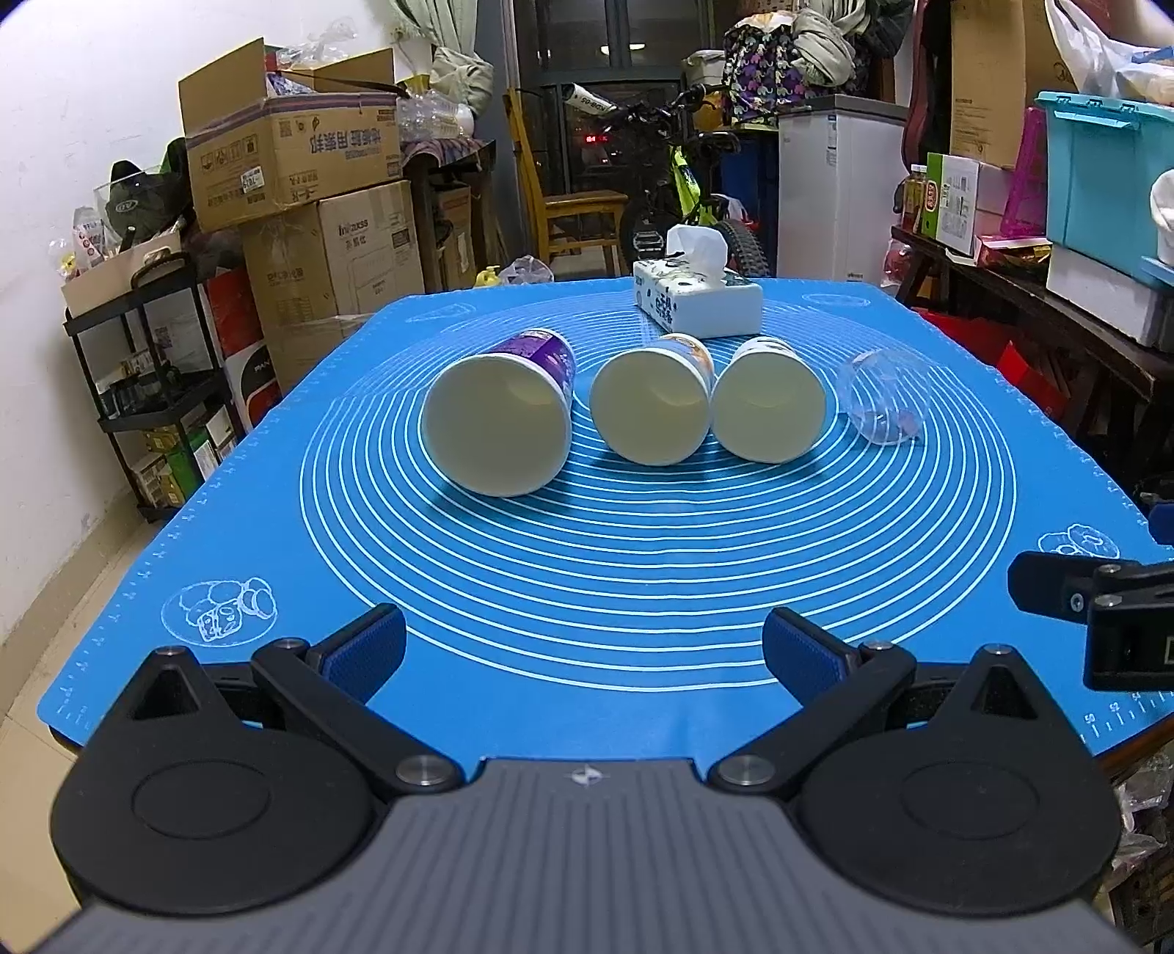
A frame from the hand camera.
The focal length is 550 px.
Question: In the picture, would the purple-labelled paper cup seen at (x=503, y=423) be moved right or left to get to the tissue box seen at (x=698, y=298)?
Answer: Right.

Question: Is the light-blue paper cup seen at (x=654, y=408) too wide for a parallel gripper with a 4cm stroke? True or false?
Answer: True.

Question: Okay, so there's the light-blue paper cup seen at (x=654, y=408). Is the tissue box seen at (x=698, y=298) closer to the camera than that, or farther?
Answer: Farther.

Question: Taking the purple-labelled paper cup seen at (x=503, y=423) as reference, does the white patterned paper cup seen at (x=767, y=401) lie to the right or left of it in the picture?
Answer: Right.

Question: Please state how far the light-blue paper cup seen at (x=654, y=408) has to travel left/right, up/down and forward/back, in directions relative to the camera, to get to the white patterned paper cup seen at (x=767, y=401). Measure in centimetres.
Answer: 6cm right, then 0cm up, then 1cm back.

